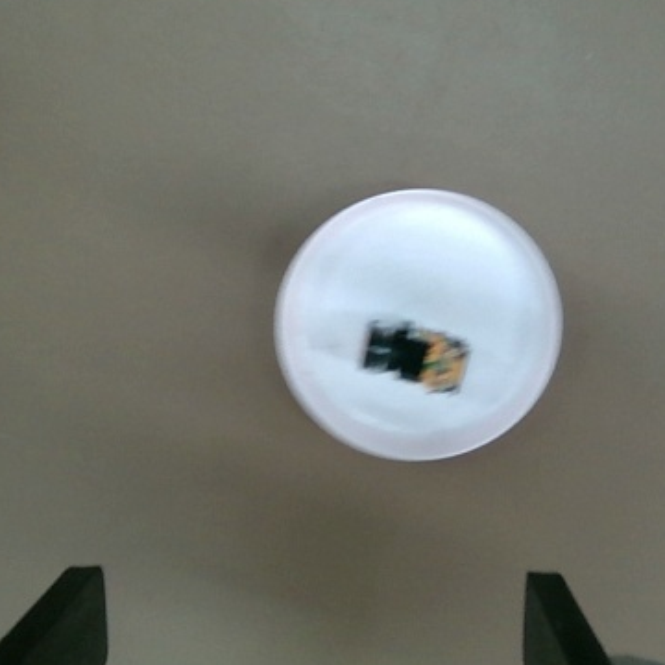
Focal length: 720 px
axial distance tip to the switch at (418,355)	0.309 m
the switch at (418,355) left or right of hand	Right
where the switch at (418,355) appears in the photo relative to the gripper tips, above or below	Above
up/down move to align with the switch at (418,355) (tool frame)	Up by 0.007 m
